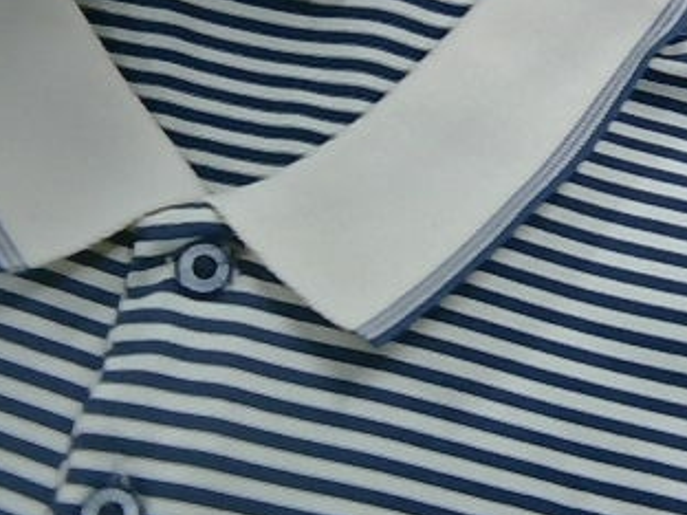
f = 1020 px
**Point <324, 397> is less than 100mm from camera, true? Reply YES or NO.**
NO.

**What depth would a depth sensor at the camera report for point <104, 296>? Tell me briefly.**
Its depth is about 211mm.

**Checking: how far is point <69, 366> from my camera right now? Tell me briefly.**
I'd say 206mm.

**camera to point <216, 263> distance pls
Tell me briefly.**
About 210mm.

